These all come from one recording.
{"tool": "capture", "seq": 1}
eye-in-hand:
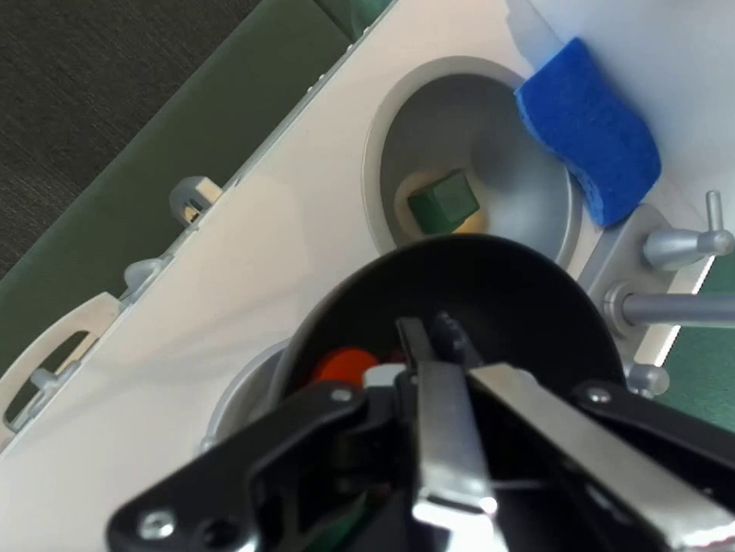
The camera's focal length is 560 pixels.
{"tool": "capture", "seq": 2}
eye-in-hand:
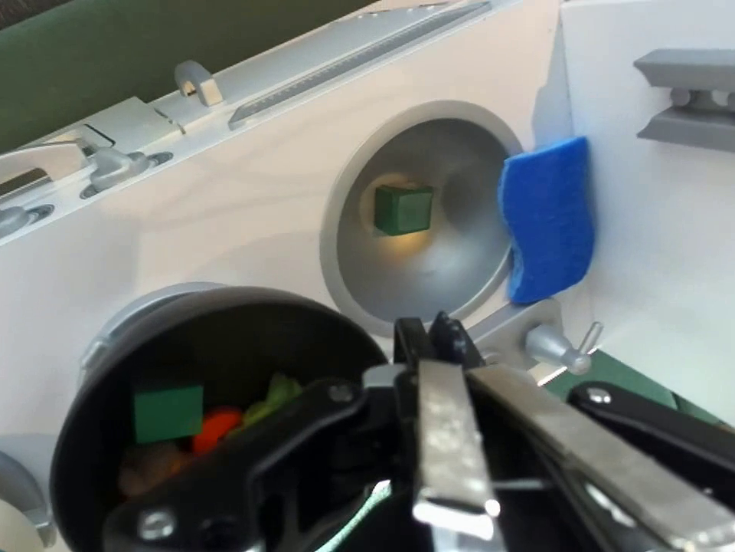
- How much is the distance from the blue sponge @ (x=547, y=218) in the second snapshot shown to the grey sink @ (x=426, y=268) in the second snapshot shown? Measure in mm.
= 95
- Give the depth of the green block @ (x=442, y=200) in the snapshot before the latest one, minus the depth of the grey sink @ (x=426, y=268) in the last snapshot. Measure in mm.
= -57
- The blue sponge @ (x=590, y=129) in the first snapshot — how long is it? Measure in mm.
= 110
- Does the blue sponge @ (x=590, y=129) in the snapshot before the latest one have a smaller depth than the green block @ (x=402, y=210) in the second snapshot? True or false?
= True
